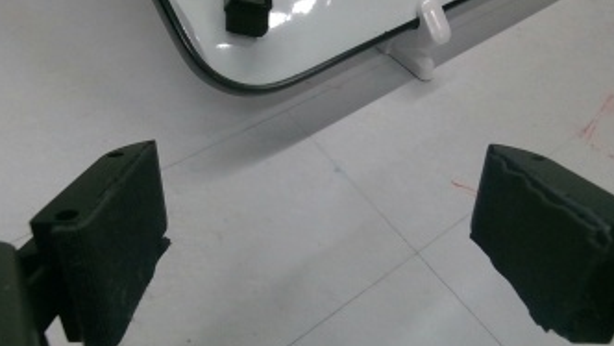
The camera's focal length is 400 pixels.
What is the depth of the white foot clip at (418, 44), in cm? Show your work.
True span ≈ 3.3 cm
Edges: (403, 66), (443, 11)
Span in the image = sqrt((443 - 403)^2 + (66 - 11)^2) = 68 px
Distance = focal length * true span / span in the image = 400 * 3.3 / 68 = 19.4 cm
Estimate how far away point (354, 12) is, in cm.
17.4
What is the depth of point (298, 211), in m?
0.17
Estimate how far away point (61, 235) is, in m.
0.07
